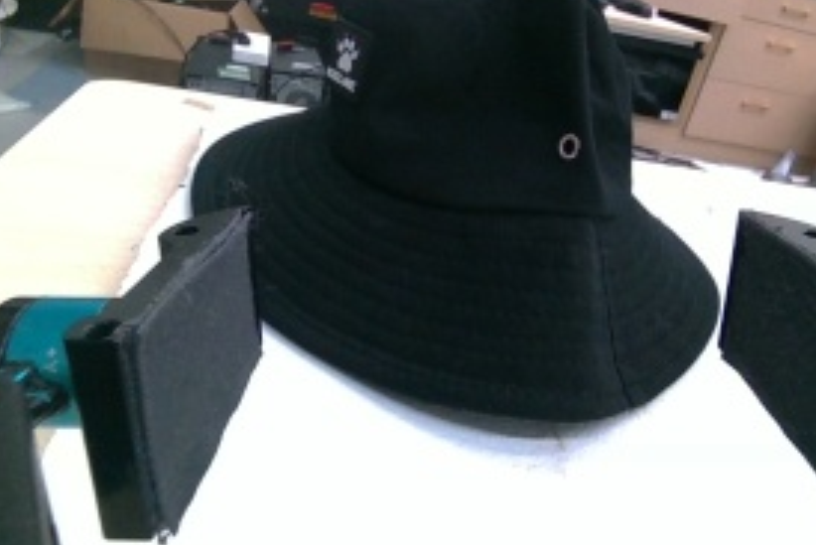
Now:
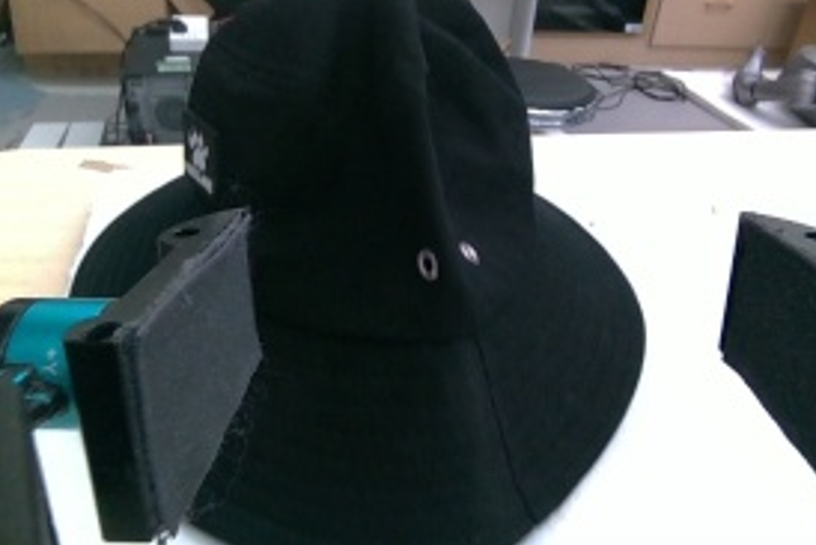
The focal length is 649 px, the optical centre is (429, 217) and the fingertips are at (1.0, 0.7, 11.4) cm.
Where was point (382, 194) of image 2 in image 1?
[530, 88]
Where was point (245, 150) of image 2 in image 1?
[399, 48]
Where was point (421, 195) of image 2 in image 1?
[570, 88]
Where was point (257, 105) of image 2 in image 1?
[421, 7]
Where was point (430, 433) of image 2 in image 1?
[551, 296]
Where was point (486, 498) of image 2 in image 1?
[595, 362]
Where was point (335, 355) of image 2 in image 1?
[466, 223]
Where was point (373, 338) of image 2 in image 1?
[506, 209]
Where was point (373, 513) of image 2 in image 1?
[494, 354]
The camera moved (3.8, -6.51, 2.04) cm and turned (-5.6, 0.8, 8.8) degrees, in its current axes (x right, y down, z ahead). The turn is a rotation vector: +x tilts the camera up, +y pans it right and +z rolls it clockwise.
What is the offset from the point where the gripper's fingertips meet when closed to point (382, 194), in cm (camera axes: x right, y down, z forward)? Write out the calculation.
Same point in image 1: (530, 88)
Lens distortion: small
Corrected for the turn = (530, 88) rotated by (5.6, -0.8, -8.8) degrees = (497, 7)
Parallax in y = 7 - 194 = -187 px
Pixels from centre = 7 - 217 = -210 px
Depth = (focal length * move down - pixels from centre * move ahead) / parallax = (649 * (-6.51) - (-210) * 2.04) / (-187) = (-4224.99 - (-428.4)) / (-187) = -3796.59 / (-187) = 20.3 cm
Right of the camera = (x - centre x) * depth / focal length = (382 - 429) * 20.3 / 649 = -1.5 cm
Down from the camera = (y - centre y) * depth / focal length = (194 - 217) * 20.3 / 649 = -0.7 cm
Offset = (right, down, depth) - fingertips = (-1.5, -0.7, 20.3) - (1.0, 0.7, 11.4) = (-2.5, -1.4, 8.9) cm
Between the fingers? no
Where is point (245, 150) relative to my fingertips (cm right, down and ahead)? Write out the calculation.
Same point in image 1: (399, 48)
Lens distortion: small
Corrected for the turn = (399, 48) rotated by (5.6, -0.8, -8.8) degrees = (358, -14)
Parallax in y = -14 - 150 = -164 px
Pixels from centre = -14 - 217 = -231 px
Depth = (focal length * move down - pixels from centre * move ahead) / parallax = (649 * (-6.51) - (-231) * 2.04) / (-164) = (-4224.99 - (-471.24)) / (-164) = -3753.75 / (-164) = 22.9 cm
Right of the camera = (x - centre x) * depth / focal length = (245 - 429) * 22.9 / 649 = -6.5 cm
Down from the camera = (y - centre y) * depth / focal length = (150 - 217) * 22.9 / 649 = -2.4 cm
Offset = (right, down, depth) - fingertips = (-6.5, -2.4, 22.9) - (1.0, 0.7, 11.4) = (-7.5, -3.1, 11.5) cm
Between the fingers? no
